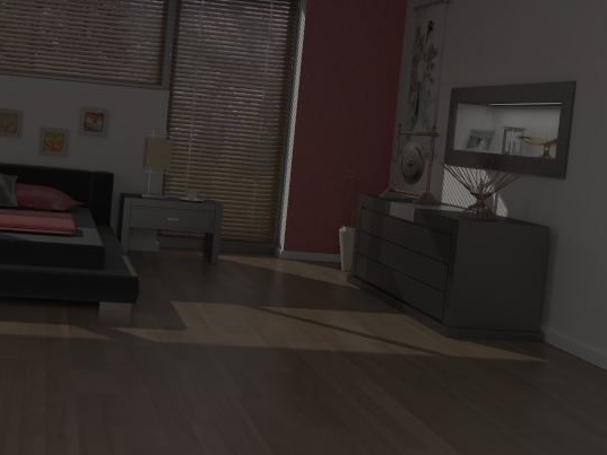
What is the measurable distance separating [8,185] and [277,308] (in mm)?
2138

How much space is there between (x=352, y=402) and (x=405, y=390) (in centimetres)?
35

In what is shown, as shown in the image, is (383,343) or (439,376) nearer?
(439,376)

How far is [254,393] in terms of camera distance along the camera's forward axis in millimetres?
3719

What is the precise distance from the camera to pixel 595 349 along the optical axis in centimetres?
495

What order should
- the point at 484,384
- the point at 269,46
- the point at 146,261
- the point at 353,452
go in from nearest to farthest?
the point at 353,452, the point at 484,384, the point at 146,261, the point at 269,46

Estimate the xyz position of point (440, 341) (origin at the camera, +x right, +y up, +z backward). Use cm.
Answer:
(68, -57, -510)

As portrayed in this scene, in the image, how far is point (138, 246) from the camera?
7.38m

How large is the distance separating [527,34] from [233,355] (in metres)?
2.76

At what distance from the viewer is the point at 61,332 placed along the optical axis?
14.4 ft

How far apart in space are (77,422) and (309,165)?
189 inches

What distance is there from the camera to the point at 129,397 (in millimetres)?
3476

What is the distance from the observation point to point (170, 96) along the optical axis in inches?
300

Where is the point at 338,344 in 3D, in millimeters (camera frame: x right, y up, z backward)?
(161, -550, -4751)

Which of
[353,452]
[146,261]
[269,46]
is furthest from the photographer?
[269,46]

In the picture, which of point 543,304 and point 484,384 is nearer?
point 484,384

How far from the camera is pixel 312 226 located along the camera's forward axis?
7820 millimetres

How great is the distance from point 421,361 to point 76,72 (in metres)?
4.07

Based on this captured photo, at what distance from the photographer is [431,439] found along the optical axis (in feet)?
11.1

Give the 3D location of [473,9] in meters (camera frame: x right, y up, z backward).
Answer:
(1.10, 1.43, -6.59)

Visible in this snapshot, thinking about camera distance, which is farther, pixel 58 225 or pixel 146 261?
pixel 146 261

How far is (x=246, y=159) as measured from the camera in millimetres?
7809

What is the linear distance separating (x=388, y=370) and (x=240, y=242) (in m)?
3.67
